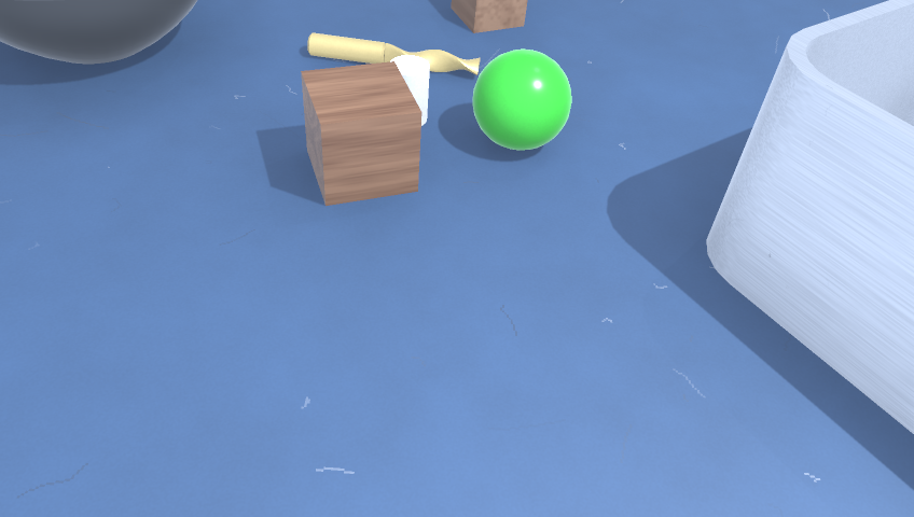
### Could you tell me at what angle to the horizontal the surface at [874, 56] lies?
about 90 degrees

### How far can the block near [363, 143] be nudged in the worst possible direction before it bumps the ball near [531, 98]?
about 0.027 m

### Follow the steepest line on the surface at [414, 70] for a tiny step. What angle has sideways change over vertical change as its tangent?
about 88 degrees

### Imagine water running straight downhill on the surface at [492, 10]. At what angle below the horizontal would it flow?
about 90 degrees

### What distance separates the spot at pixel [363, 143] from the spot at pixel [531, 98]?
about 0.061 m

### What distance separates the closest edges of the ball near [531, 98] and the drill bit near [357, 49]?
about 0.028 m

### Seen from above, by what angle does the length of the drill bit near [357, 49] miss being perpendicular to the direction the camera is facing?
about 8 degrees

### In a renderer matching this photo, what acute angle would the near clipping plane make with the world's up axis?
about 44 degrees

